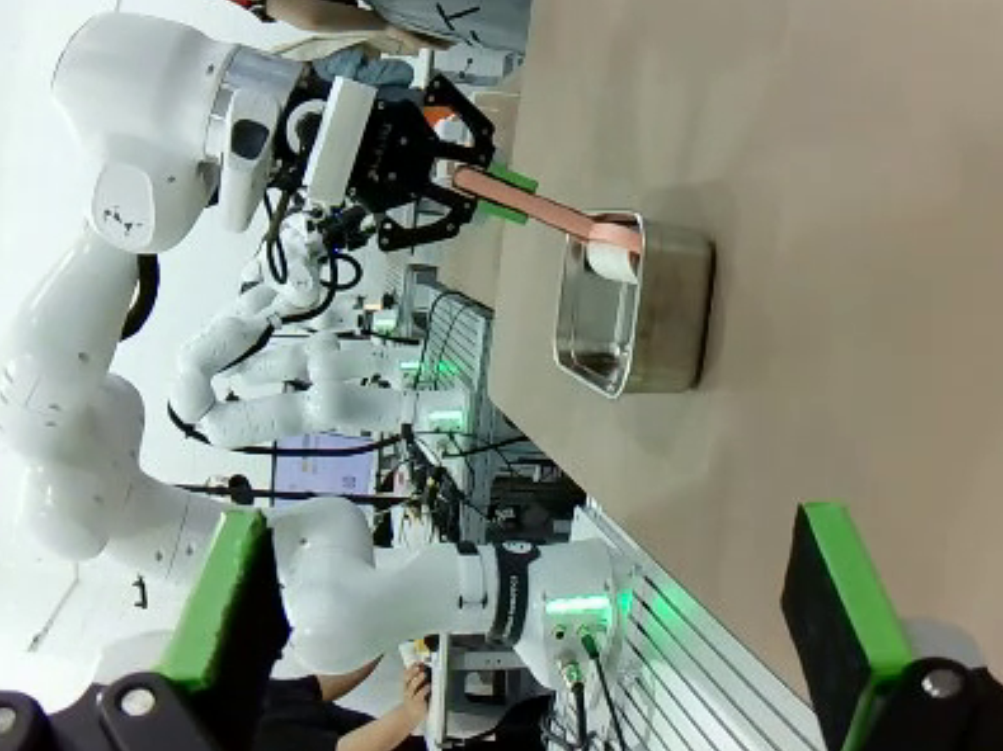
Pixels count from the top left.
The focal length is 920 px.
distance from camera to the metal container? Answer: 58.3 cm, roughly.
